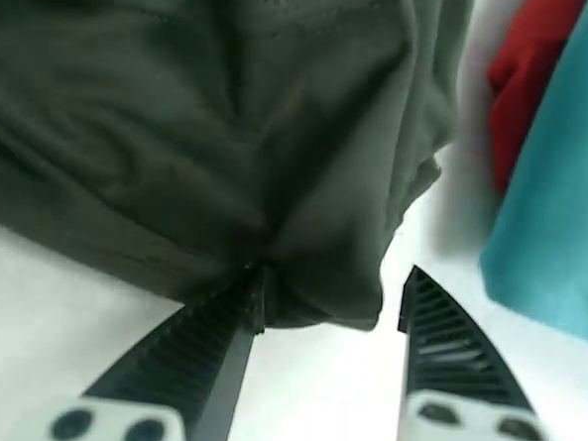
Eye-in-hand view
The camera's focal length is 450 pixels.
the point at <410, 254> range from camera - 139 millimetres
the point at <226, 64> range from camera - 128 millimetres
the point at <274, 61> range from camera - 127 millimetres
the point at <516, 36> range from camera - 131 millimetres
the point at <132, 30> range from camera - 123 millimetres
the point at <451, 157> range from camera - 141 millimetres
